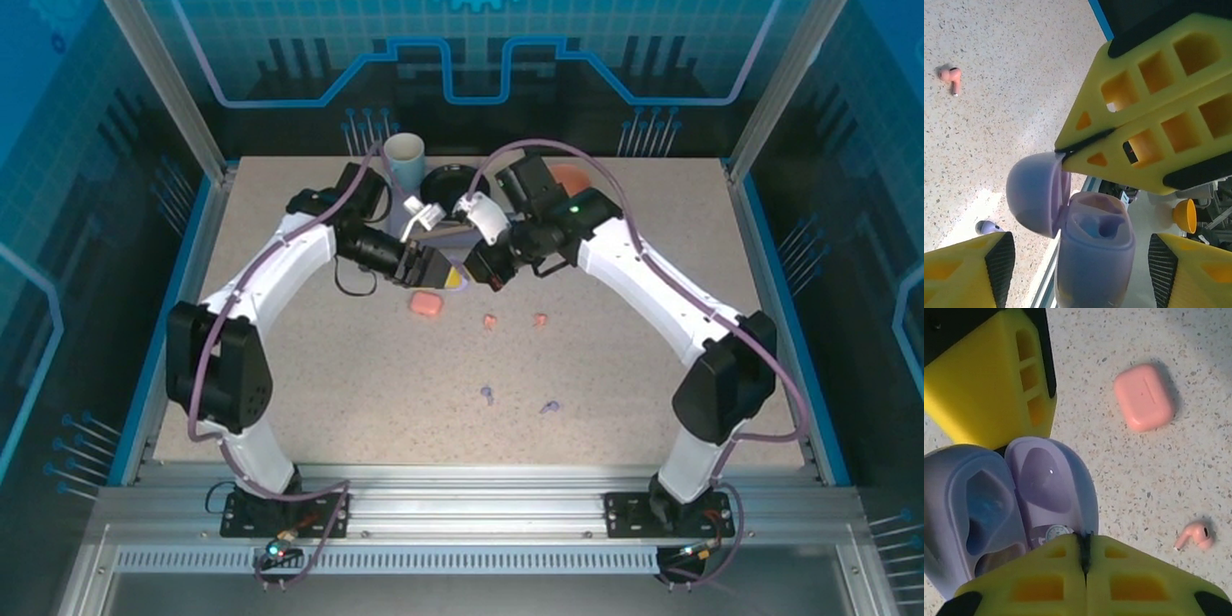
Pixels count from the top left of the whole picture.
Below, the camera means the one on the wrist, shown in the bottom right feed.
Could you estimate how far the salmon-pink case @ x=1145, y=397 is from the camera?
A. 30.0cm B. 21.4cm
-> A
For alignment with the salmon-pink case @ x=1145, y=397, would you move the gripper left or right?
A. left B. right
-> B
